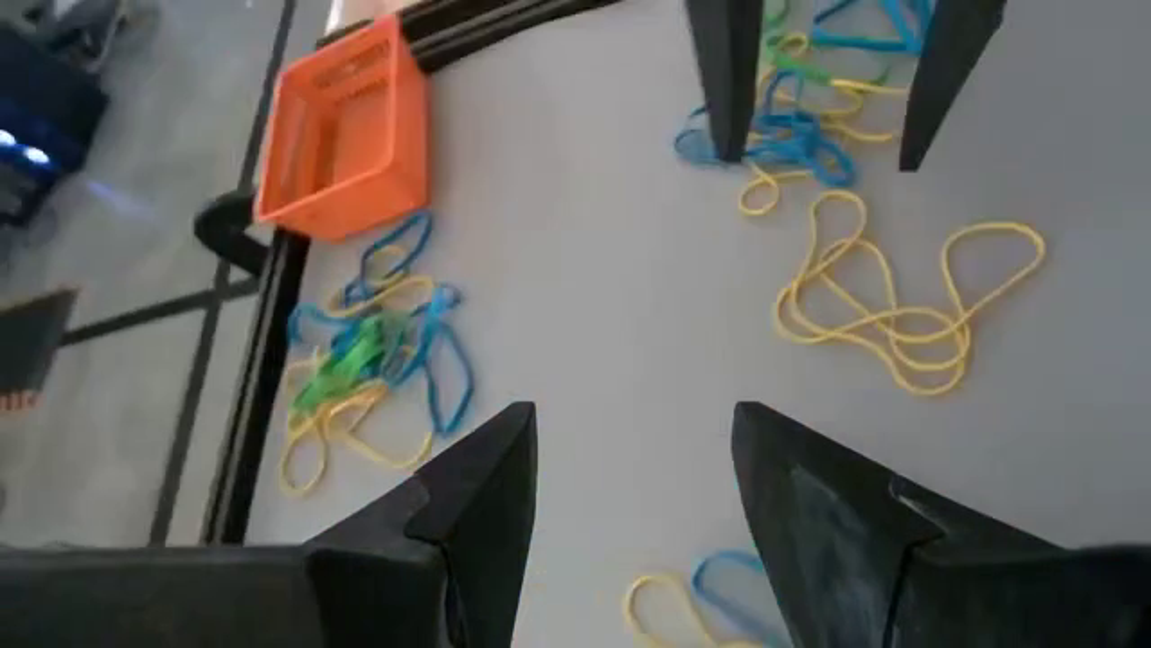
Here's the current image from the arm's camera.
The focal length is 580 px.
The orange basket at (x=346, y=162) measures 0.117 m across.
